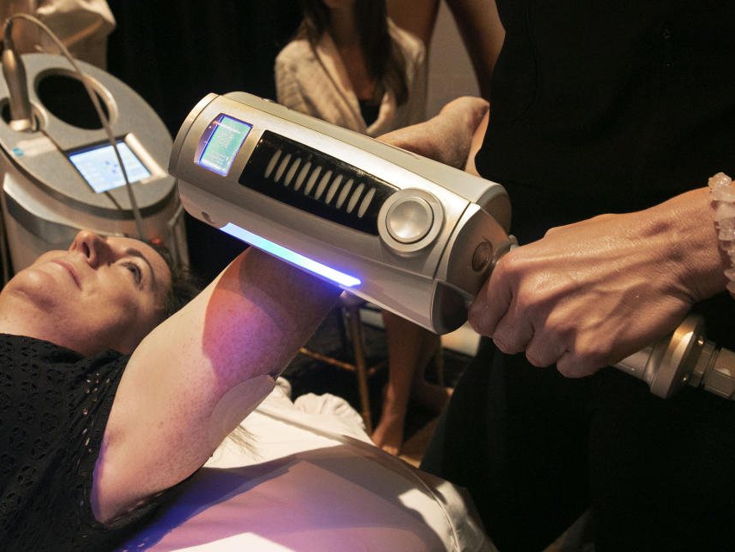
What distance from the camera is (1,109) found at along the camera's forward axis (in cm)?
156

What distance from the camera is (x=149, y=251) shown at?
57.3 inches

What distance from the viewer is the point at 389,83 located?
2.18 meters

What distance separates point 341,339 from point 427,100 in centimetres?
105

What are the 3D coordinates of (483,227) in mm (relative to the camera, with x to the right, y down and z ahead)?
(102, -43, 564)

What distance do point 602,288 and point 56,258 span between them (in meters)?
1.12

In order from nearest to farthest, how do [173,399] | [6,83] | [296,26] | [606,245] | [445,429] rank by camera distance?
[606,245], [173,399], [445,429], [6,83], [296,26]

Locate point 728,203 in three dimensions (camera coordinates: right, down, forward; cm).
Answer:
(29, -6, 51)

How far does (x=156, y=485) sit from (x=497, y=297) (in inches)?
19.4

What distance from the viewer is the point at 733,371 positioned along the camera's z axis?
0.55 meters

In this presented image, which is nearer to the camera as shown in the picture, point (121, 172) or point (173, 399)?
point (173, 399)

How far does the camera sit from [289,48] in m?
2.12

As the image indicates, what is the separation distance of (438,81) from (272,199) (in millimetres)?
1875

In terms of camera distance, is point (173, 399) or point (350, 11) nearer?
point (173, 399)

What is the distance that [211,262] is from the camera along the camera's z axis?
3.14m

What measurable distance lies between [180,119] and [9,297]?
1891 mm

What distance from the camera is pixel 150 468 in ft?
2.49

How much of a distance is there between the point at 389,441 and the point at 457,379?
56cm

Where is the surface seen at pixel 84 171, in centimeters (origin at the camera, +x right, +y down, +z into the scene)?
(-71, -26, 157)

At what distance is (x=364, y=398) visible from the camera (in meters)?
2.17

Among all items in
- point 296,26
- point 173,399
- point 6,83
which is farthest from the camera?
point 296,26

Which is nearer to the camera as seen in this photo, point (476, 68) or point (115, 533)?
point (115, 533)

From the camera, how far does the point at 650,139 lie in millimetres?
659
